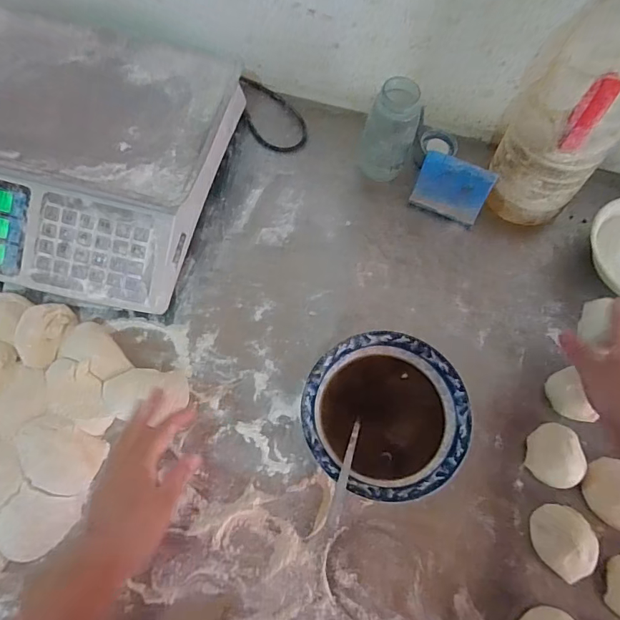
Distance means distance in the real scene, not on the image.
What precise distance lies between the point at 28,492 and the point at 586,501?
1.929 feet

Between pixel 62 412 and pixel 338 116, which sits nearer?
pixel 62 412

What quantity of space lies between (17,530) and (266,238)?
0.420m

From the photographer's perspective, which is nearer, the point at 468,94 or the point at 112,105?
the point at 112,105

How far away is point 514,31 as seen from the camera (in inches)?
21.60

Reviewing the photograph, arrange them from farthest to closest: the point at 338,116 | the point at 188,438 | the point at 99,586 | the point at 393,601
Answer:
the point at 338,116 → the point at 188,438 → the point at 393,601 → the point at 99,586

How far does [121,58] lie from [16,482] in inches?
20.48

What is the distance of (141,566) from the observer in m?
0.457

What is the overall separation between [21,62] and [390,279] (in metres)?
0.542

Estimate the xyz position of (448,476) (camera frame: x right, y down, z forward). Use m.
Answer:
(0.138, 0.167, 0.444)

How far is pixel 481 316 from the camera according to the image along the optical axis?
0.576m

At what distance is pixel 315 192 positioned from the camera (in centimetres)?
64.5

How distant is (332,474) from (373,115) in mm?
435

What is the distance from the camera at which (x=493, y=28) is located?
1.814 feet

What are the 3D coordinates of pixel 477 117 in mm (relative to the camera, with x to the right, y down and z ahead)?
(251, -287, 668)

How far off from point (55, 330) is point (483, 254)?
0.546 metres

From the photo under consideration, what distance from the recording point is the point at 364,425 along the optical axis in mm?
493

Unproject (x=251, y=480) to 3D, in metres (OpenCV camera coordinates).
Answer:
(-0.063, 0.186, 0.489)

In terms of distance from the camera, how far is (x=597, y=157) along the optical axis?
0.510m

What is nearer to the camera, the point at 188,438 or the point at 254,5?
the point at 188,438

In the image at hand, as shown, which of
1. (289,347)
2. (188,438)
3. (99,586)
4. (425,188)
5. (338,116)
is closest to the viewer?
(99,586)

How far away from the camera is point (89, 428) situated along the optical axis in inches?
19.01

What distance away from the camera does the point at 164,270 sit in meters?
0.538
